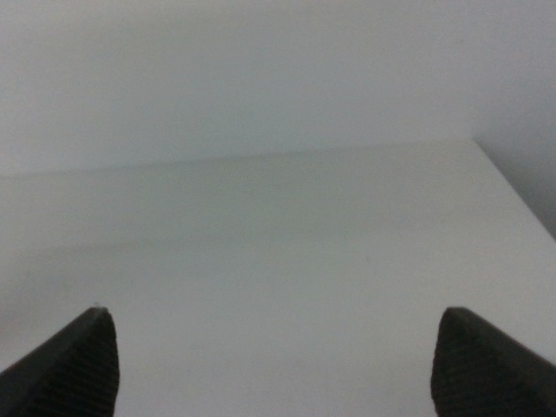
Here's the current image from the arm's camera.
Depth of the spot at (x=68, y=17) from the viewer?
0.550 m
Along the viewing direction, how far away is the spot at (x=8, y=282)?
0.453 m
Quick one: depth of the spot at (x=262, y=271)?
0.440 m
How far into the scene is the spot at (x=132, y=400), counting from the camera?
0.327 m
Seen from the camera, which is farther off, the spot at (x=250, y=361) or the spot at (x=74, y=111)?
the spot at (x=74, y=111)
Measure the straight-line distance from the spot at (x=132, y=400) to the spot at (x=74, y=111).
0.391 m
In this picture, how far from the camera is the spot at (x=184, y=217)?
0.529 m
